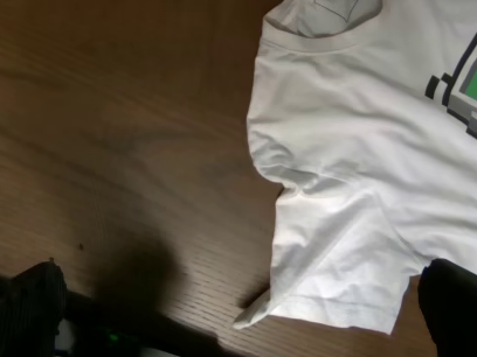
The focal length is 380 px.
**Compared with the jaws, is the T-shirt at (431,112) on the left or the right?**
Right

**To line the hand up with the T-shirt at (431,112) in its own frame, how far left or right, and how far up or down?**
Right by 0.18 m; down by 0.06 m

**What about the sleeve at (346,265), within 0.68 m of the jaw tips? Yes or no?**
Yes

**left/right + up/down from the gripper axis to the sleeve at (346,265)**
Right by 0.10 m; down by 0.19 m

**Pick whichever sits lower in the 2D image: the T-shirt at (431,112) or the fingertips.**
The fingertips

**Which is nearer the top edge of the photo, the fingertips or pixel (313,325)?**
The fingertips

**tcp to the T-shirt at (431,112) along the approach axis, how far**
0.26 m

